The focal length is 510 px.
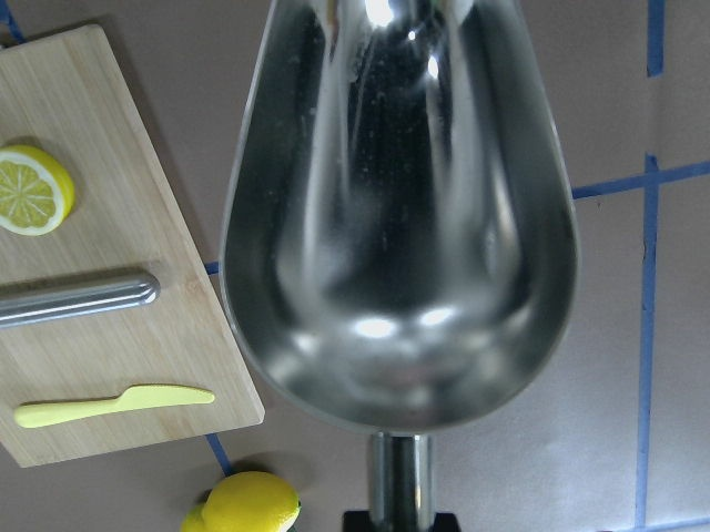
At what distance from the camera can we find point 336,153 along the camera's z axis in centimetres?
16.3

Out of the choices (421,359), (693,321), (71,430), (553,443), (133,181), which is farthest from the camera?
(553,443)

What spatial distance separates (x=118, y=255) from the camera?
37.7cm

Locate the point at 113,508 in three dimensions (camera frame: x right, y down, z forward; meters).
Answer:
(-0.249, 0.251, 0.525)

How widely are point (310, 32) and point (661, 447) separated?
1.682ft

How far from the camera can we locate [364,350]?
153 mm

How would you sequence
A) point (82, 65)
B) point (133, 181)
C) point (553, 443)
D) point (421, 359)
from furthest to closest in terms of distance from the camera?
point (553, 443)
point (133, 181)
point (82, 65)
point (421, 359)

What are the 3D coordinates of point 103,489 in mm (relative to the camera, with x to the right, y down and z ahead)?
(-253, 225, 512)

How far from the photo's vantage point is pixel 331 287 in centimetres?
15.6

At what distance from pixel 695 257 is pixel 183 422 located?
1.451 feet

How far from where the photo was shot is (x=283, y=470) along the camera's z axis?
50.2 centimetres

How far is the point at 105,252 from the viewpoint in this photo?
0.375 metres

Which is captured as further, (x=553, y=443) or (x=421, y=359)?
(x=553, y=443)

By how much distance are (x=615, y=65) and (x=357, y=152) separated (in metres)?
0.254

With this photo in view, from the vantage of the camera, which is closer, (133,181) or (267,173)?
(267,173)

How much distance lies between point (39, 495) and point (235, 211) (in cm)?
52.0

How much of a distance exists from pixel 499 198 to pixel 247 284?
0.085 m

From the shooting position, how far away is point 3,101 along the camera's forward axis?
327mm

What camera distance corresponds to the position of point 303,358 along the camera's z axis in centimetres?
15.2

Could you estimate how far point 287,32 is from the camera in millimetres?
166

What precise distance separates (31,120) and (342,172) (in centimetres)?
27.5

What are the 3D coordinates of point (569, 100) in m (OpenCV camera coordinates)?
(0.142, -0.110, 0.342)

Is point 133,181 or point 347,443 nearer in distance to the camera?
point 133,181
